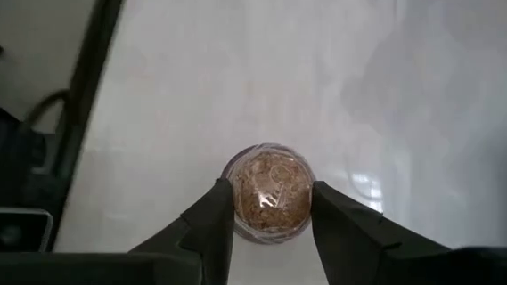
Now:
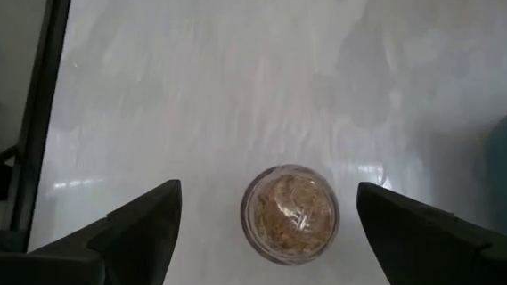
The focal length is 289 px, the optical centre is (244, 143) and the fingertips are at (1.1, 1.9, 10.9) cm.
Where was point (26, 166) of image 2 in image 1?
[74, 113]
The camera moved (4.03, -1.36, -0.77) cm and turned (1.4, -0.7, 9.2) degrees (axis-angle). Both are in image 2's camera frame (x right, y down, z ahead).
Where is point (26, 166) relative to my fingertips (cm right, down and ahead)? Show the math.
In image 1: (74, 113)
Lens distortion: small
With the camera's turn undone = (74, 113) rotated by (-1.4, 0.7, -9.2) degrees = (77, 147)
Shift in x = 77 − 26 = 51 px
Pixels from centre = 77 − 244 = -167 px
Depth = (focal length × move right − pixels from centre × move ahead) / shift = (289 × 4.03 − (-167) × (-0.77)) / 51 = (1164.67 − 128.59) / 51 = 1036.08 / 51 = 20.3 cm
Right of the camera ≈ -15.5 cm
Down from the camera ≈ 1.7 cm
From the fingertips = (right, down, depth) − fingertips = (-15.5, 1.7, 20.3) − (1.1, 1.9, 10.9) = (-16.6, -0.2, 9.4) cm
Would closing now pinch that exact spot? no
